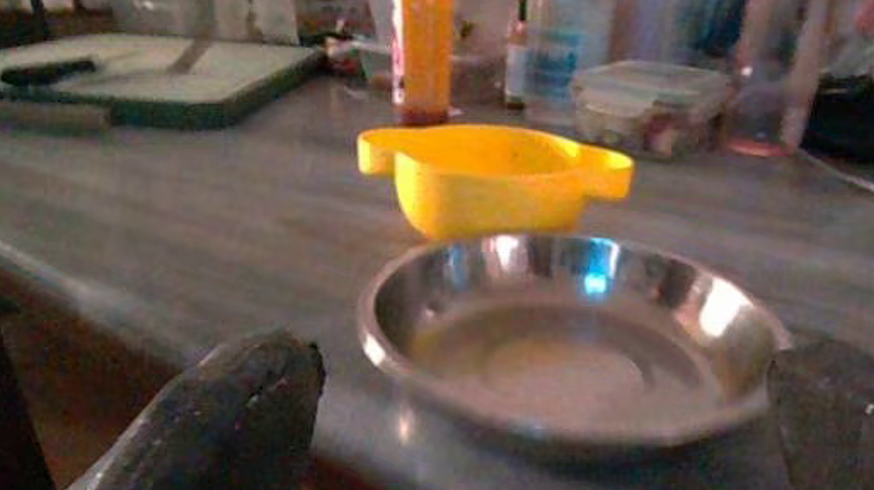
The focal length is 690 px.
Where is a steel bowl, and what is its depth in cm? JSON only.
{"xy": [573, 346], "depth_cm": 28.2}
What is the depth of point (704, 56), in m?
0.713
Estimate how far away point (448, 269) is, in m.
0.292
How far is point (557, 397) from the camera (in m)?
0.255
